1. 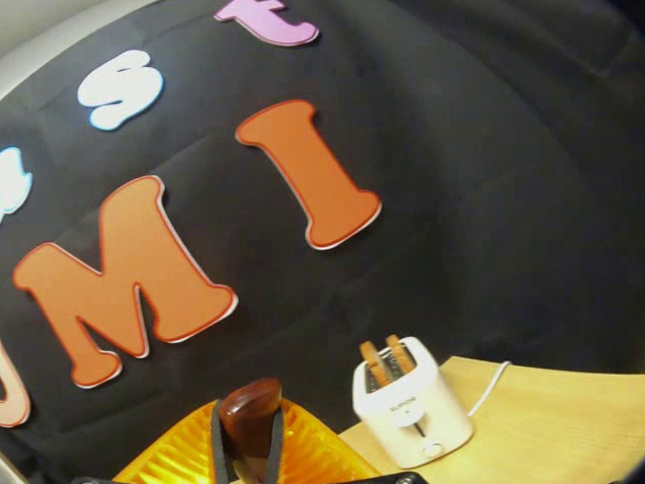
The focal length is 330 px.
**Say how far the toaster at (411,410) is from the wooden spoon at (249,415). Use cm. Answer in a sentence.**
The toaster at (411,410) and the wooden spoon at (249,415) are 31.3 cm apart.

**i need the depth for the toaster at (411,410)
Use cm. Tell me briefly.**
The depth of the toaster at (411,410) is 33.6 cm.

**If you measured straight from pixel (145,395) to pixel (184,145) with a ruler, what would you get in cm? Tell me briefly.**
The distance from pixel (145,395) to pixel (184,145) is 52.2 cm.

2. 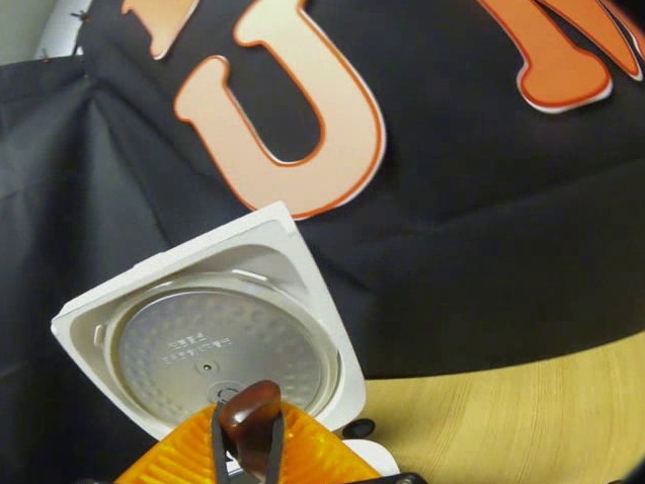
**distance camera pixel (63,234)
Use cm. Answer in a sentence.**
Seen from the camera, pixel (63,234) lies at a depth of 56.2 cm.

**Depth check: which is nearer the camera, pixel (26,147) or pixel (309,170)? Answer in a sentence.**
Between pixel (26,147) and pixel (309,170), the one that comes first in depth is pixel (309,170).

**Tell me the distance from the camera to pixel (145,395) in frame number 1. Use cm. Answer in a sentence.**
The photo places pixel (145,395) in frame number 1 at a depth of 44.0 cm.

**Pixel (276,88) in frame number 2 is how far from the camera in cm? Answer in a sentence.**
The camera depth at pixel (276,88) in frame number 2 is 34.4 cm.

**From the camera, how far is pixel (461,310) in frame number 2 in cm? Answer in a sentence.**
Seen from the camera, pixel (461,310) in frame number 2 lies at a depth of 37.8 cm.

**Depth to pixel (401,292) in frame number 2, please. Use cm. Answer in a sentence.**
The distance between the camera and pixel (401,292) in frame number 2 comes out to 40.4 cm.

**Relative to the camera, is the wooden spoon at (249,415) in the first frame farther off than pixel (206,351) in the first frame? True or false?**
False

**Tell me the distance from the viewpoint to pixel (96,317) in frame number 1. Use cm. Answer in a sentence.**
Relative to the camera, pixel (96,317) in frame number 1 sits at a depth of 43.0 cm.

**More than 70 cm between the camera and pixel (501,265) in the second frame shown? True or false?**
False

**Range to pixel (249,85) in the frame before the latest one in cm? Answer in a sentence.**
Looking through the camera, pixel (249,85) in the frame before the latest one is about 57.3 cm away.

